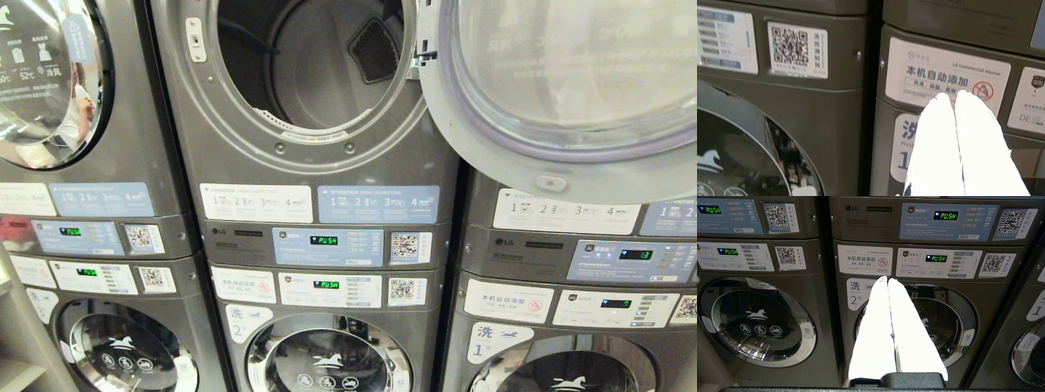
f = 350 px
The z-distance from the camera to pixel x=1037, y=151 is 22 inches.
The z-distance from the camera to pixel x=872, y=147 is 27 inches.
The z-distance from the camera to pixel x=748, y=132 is 28 inches.
